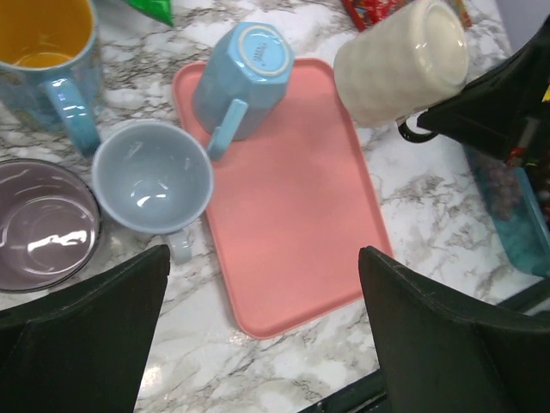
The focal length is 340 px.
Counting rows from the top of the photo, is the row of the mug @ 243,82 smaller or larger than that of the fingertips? smaller
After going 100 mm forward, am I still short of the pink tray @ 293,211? yes
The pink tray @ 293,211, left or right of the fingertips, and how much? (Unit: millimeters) right: 25
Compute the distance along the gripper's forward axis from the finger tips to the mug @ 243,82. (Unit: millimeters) 184
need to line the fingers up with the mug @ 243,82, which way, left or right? left
